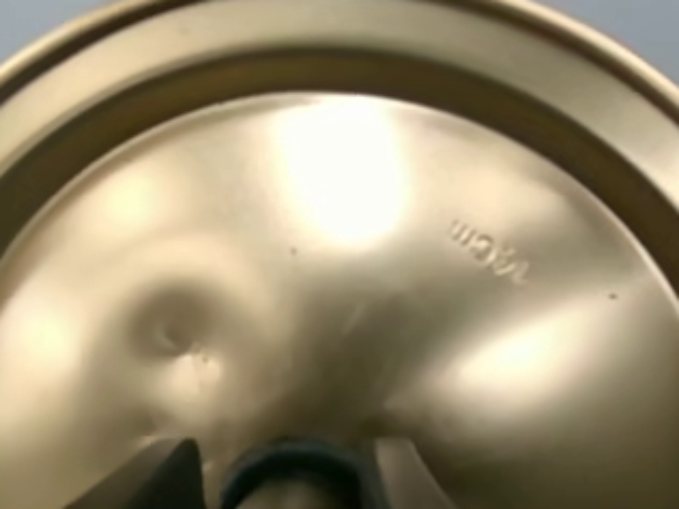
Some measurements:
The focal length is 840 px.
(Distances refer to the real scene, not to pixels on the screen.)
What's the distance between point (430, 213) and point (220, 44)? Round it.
Best guess: 5 cm.
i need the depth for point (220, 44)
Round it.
The depth is 15 cm.
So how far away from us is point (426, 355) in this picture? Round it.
It's 15 cm away.
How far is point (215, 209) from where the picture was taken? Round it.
Looks like 15 cm.
